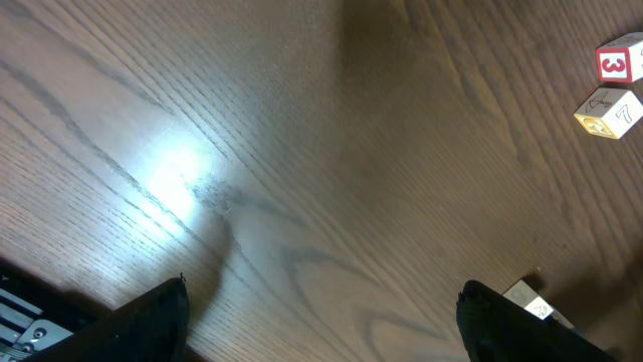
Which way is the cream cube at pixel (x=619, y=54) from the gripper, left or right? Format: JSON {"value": "right"}
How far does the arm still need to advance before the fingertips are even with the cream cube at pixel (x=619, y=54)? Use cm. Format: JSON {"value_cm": 21.4}
